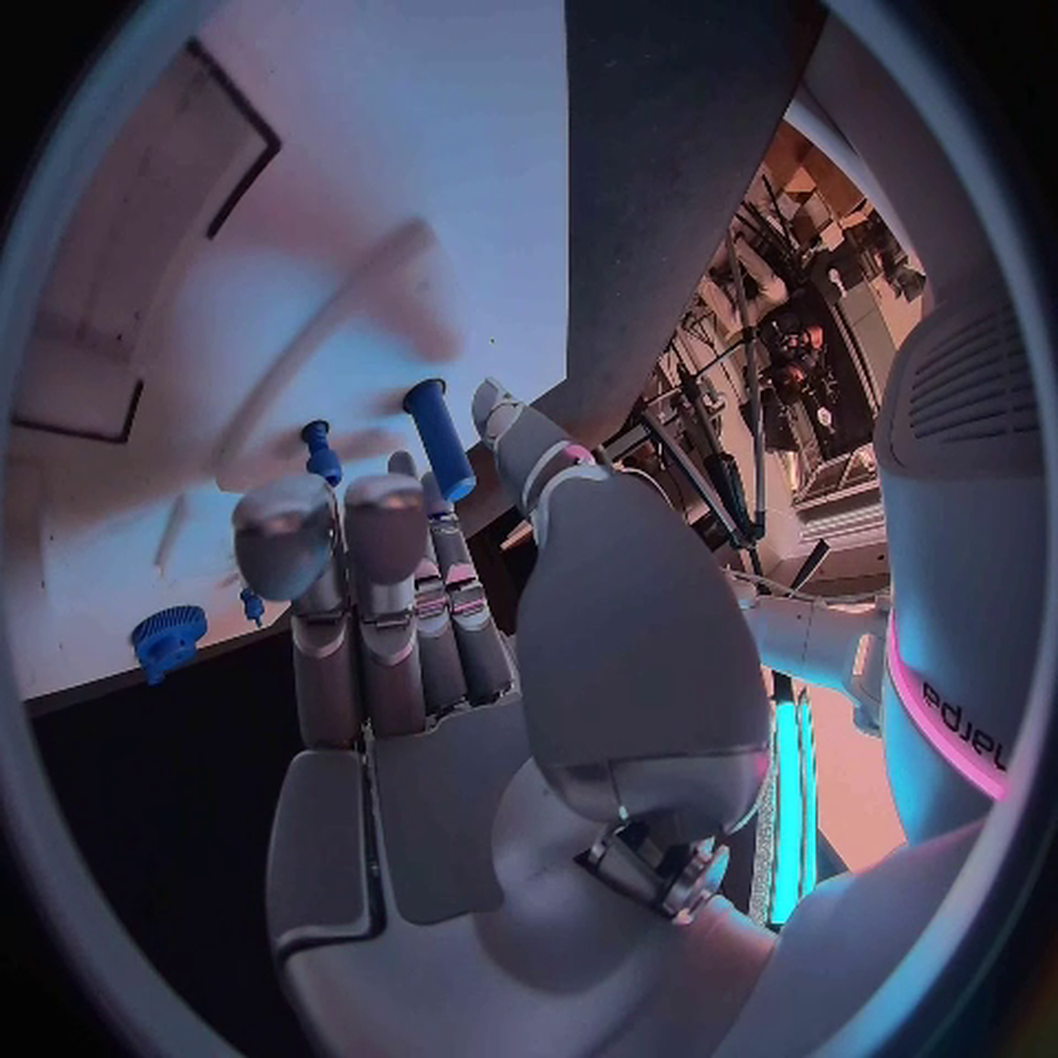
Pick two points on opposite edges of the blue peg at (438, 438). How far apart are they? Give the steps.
Real size ≈ 4.6 cm
Edge pixels: (420, 383), (458, 498)
Size in pixels = √((458 - 420)² + (498 - 383)²) = 121 px
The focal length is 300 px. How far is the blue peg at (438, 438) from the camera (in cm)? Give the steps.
Distance = focal length · real size / size in pixels = 300 · 4.6 / 121 = 11.4 cm
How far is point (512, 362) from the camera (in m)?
0.163
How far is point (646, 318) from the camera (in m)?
0.214
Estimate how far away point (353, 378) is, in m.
0.094
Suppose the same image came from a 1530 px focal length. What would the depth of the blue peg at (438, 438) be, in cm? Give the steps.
Distance = focal length · real size / size in pixels = 1530 · 4.6 / 121 = 58.2 cm
